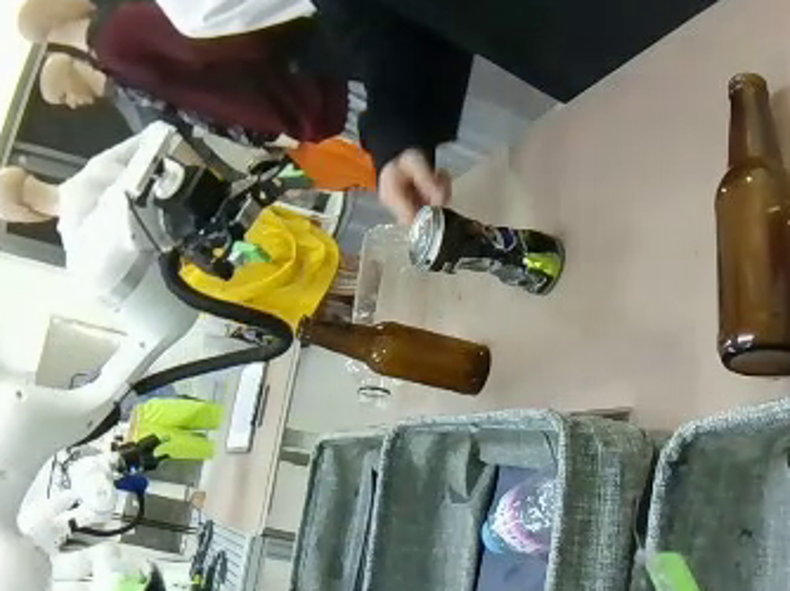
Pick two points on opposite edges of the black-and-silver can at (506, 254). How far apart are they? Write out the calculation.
True size ≈ 13.8 cm
Endpoints: (409, 233), (562, 267)
Size in the image = √((562 − 409)² + (267 − 233)²) = 157 px
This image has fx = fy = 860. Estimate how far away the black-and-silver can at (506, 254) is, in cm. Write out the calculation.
Depth = focal length × true size / size in the image = 860 × 13.8 / 157 = 75.6 cm
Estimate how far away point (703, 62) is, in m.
0.602
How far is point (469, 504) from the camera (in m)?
0.762
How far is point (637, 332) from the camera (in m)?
0.619
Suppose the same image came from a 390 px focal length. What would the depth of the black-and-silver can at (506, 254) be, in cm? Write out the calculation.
Depth = focal length × true size / size in the image = 390 × 13.8 / 157 = 34.3 cm
